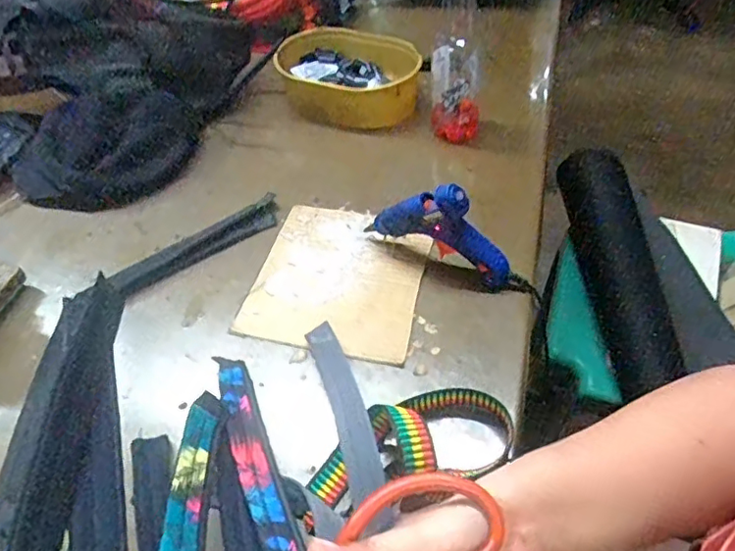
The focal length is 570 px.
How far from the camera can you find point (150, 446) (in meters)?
0.438

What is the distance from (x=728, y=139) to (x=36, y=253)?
67.21 inches

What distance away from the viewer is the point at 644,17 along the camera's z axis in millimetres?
1676

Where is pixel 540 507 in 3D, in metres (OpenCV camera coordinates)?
(0.093, 0.125, 0.309)

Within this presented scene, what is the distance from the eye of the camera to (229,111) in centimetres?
74.1

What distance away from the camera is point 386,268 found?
55.7cm

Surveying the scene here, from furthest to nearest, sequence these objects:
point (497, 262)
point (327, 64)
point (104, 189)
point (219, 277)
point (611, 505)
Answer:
point (327, 64) > point (104, 189) > point (219, 277) > point (497, 262) > point (611, 505)

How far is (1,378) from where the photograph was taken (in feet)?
1.641

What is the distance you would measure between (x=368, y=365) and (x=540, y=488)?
0.664 feet

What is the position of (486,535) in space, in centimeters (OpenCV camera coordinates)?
(5.8, 12.7, 28.0)

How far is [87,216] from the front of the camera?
638mm

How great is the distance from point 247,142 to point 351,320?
314 mm

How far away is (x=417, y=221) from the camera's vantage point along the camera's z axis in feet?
1.702

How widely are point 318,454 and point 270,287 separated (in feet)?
0.598

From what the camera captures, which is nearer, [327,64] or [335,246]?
[335,246]

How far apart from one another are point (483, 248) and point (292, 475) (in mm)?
250

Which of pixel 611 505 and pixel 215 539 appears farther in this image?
pixel 215 539

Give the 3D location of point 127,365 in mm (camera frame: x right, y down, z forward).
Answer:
(-212, 79, 504)

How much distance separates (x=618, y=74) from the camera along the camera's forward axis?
71.23 inches

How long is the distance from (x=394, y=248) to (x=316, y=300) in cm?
9.7

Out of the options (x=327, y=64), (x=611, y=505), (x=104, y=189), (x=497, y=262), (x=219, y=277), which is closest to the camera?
(x=611, y=505)

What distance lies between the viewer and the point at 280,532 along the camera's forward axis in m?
0.368

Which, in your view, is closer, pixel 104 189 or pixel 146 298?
pixel 146 298
